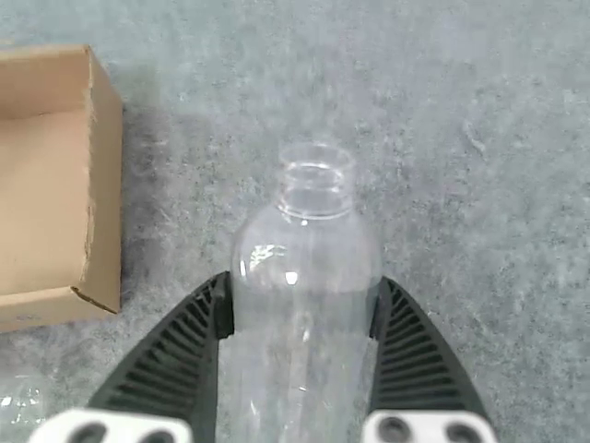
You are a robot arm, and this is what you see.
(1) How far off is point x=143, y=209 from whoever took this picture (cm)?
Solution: Approx. 27.6 cm.
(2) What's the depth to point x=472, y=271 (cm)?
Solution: Approx. 25.6 cm.
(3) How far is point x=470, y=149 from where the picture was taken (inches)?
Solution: Approx. 11.7 in.
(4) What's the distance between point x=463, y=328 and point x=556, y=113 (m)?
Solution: Approx. 0.185 m.
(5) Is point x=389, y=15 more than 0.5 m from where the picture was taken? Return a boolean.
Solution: False
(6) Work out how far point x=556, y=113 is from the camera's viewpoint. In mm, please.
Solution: Approx. 310 mm.
